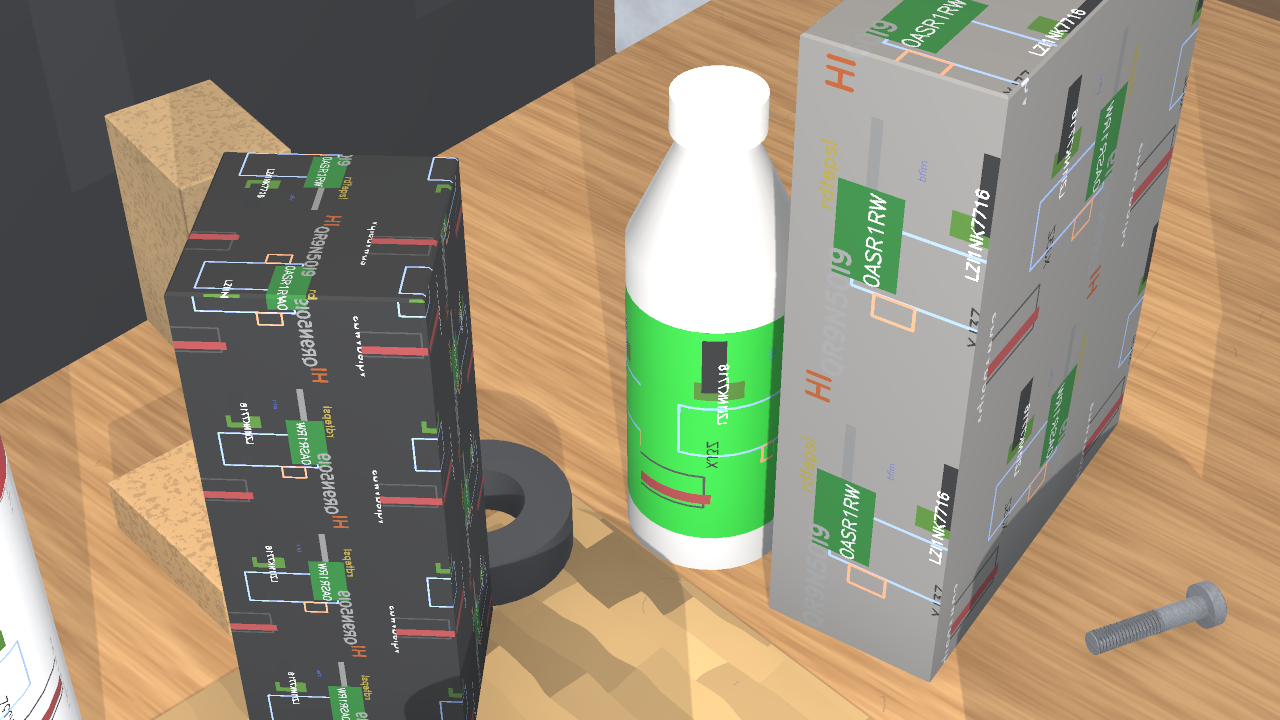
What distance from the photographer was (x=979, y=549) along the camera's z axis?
1.950 ft

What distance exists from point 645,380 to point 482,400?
0.414ft

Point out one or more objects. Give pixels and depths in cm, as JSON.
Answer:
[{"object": "box", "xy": [339, 432], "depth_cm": 49.1}]

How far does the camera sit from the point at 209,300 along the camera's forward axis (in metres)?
0.466

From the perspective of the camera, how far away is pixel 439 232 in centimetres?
48.6

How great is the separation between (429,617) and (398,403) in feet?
0.259

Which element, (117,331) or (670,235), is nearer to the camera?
(670,235)

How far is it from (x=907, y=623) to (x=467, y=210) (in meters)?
0.311

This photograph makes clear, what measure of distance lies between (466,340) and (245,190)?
0.079m

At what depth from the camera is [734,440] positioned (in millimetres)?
606

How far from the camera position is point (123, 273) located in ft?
3.501

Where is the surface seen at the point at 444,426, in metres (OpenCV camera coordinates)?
(-0.052, 0.018, 0.502)

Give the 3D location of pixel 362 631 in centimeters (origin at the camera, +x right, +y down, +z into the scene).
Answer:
(-7.9, 7.8, 53.8)

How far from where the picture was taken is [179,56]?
3.390ft

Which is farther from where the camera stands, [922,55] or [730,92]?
[730,92]

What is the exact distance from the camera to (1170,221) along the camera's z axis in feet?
2.640

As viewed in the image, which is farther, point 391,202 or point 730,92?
point 730,92

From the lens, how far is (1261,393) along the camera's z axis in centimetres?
71.4
